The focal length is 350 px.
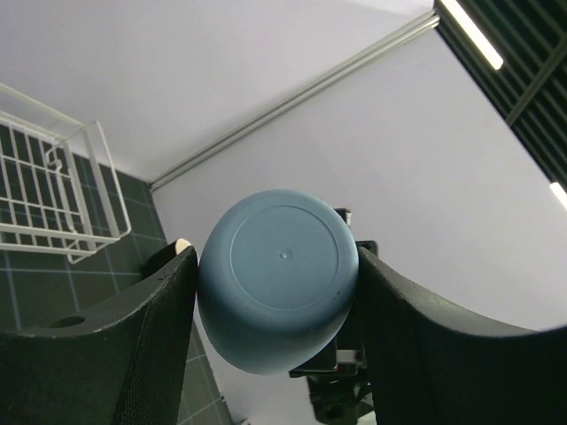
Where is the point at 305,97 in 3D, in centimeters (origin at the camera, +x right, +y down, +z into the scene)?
(6.0, -33.6, 100.0)

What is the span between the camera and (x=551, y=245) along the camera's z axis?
2.546 ft

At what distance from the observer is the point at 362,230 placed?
2.964ft

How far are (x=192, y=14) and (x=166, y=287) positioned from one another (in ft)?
2.243

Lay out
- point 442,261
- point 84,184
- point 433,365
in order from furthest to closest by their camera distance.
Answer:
point 442,261 → point 84,184 → point 433,365

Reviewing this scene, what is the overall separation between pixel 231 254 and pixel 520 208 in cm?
89.6

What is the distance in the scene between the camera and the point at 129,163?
0.953 meters

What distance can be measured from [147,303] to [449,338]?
0.230 ft

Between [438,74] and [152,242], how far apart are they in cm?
87.6

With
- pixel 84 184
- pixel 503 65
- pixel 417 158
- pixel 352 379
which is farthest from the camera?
pixel 503 65

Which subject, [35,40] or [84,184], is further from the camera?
[84,184]

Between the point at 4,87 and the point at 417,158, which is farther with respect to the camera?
the point at 417,158

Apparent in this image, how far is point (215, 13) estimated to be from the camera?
2.176 feet

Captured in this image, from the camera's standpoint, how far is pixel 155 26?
63.0cm

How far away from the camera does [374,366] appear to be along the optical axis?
0.113 meters

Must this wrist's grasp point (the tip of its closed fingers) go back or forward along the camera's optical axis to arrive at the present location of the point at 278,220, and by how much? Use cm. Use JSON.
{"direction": "back", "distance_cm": 2.5}

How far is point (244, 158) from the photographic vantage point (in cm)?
103.8

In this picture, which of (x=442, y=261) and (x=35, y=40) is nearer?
(x=35, y=40)

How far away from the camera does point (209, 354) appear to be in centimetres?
89.3

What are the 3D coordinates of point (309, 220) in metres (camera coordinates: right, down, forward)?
(0.009, 0.002, 0.126)

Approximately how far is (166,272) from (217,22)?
701mm

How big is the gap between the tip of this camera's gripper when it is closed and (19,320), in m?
0.535

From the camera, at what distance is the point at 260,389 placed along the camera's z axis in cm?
90.6

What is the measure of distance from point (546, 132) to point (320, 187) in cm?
258.5

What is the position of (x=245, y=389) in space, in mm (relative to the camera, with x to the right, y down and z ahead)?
(-102, 463, 916)

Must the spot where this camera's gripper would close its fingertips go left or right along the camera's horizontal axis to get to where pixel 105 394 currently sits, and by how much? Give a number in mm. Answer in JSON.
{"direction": "left", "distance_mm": 31}

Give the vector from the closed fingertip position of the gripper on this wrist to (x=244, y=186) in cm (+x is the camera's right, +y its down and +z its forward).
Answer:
(-11.5, -10.1, 87.4)
